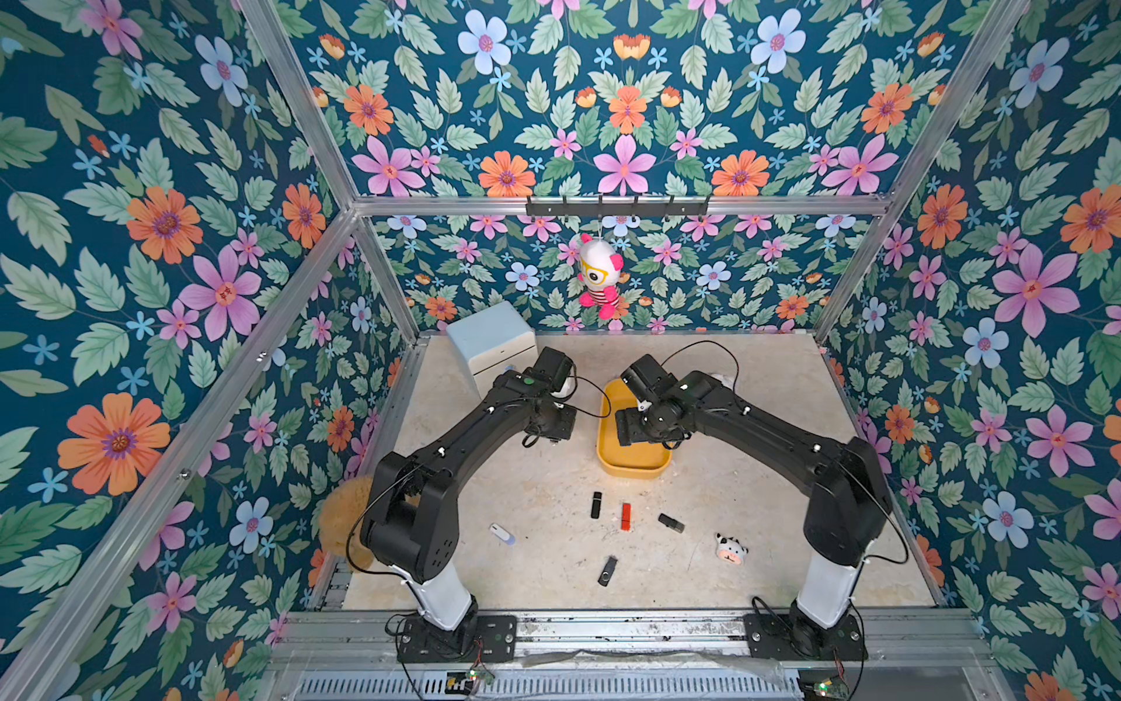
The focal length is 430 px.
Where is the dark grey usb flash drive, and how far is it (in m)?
(667, 520), 0.886 m
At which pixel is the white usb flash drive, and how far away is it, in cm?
(498, 530), 87.2 cm
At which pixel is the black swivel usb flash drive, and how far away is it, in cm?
(605, 576), 81.3 cm
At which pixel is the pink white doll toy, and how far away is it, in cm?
(601, 269), 99.1 cm
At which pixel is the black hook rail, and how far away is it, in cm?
(564, 208), 93.6 cm
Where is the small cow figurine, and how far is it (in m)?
(731, 551), 0.826 m
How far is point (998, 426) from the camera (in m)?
0.73
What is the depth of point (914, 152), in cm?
87.2
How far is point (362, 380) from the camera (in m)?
1.04
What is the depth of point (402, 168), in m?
0.90
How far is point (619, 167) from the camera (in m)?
0.91
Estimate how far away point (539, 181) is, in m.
0.93
